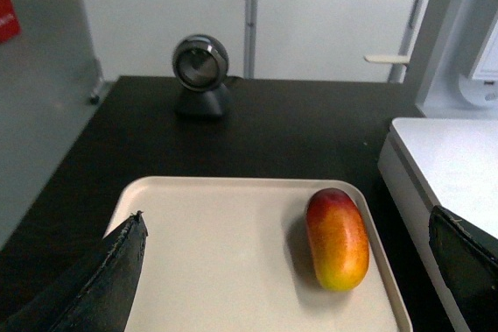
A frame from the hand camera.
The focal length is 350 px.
From the camera's view, which way should the gripper move to get away from the mango: left or right? -> left
From the camera's point of view, which way should the gripper move to reach the mango, right or left? -> right
